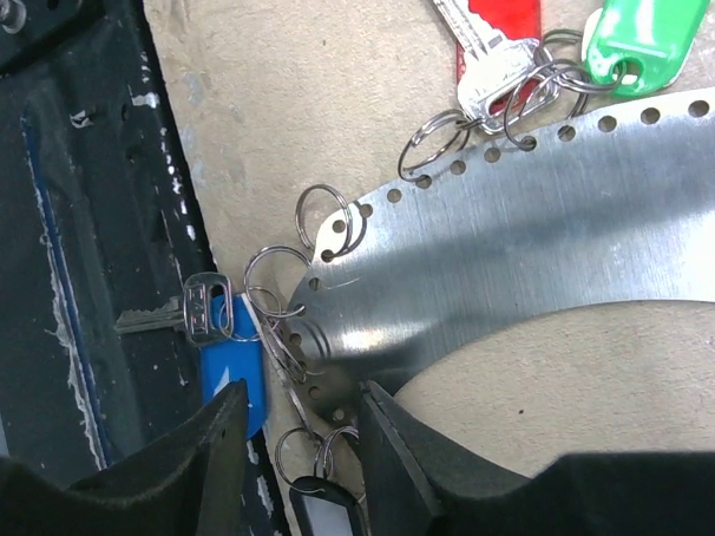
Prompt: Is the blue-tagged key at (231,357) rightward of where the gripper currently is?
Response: no

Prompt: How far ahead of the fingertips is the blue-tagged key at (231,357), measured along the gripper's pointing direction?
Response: 1.7 cm

